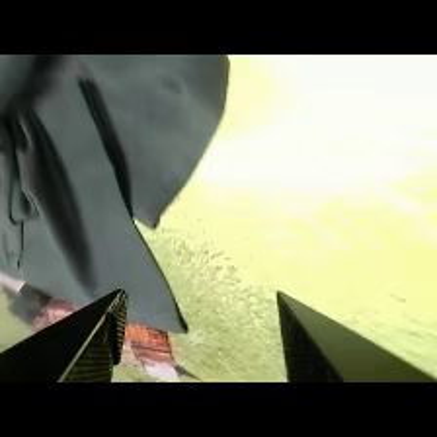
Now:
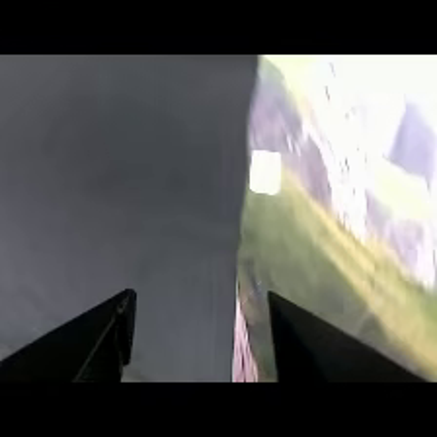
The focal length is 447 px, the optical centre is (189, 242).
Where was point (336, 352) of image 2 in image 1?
on the gripper
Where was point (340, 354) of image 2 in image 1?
on the gripper
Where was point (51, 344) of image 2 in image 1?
on the gripper
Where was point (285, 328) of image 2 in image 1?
on the gripper
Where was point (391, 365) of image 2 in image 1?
on the gripper
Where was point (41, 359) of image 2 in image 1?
on the gripper
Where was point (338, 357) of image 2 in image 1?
on the gripper
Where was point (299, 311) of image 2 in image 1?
on the gripper
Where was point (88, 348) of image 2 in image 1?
on the gripper
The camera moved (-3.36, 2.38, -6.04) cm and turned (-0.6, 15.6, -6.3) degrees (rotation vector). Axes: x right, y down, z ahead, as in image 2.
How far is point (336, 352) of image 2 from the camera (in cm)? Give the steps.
In image 1: it moves with the camera, so can't triangulate
Depth: about 11.4 cm
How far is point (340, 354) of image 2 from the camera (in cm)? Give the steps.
In image 1: it moves with the camera, so can't triangulate
Depth: about 11.3 cm
